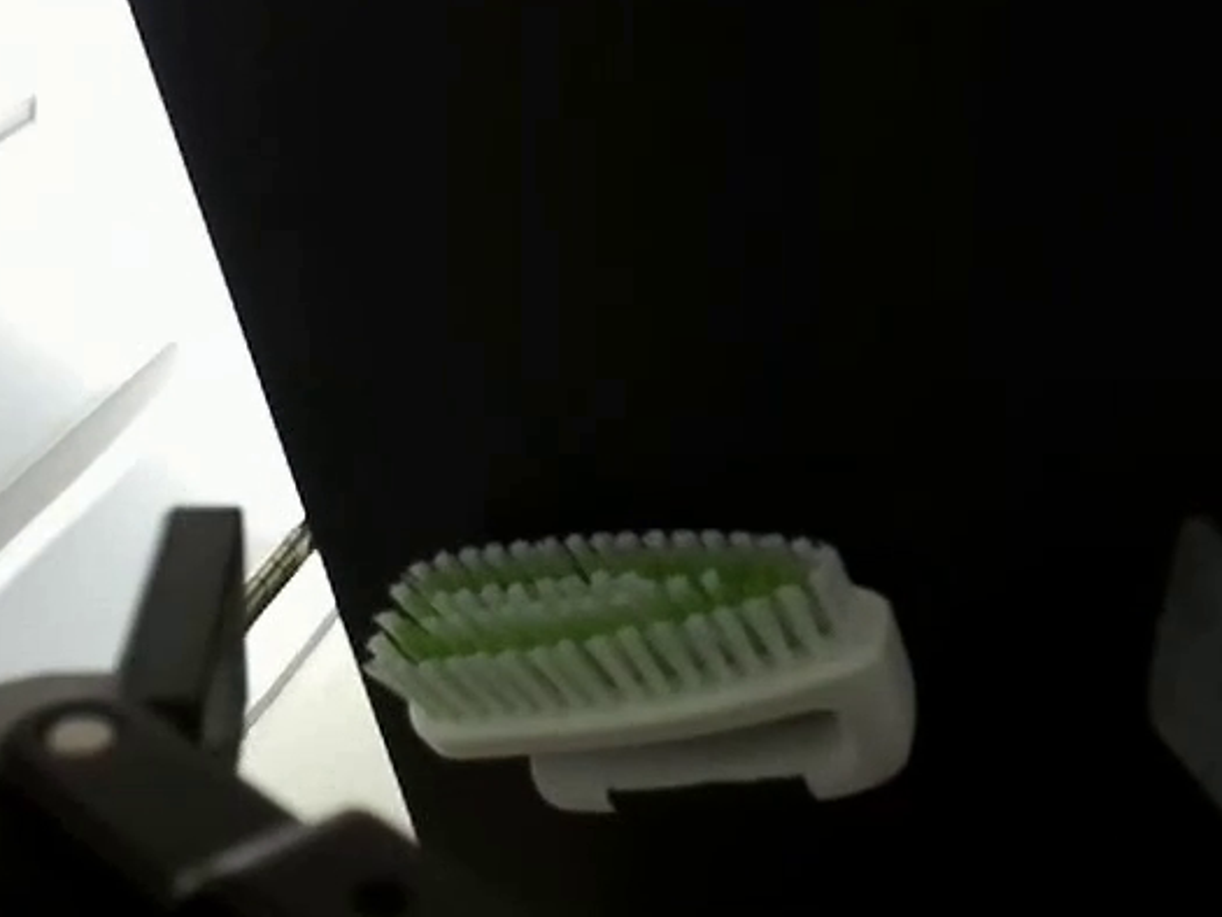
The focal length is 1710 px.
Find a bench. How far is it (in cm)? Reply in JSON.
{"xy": [978, 212], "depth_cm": 27.8}
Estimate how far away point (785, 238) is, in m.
0.296
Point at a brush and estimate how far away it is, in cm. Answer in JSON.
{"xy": [641, 680], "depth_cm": 32.8}
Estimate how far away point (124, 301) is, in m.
1.023
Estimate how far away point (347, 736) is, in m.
0.883
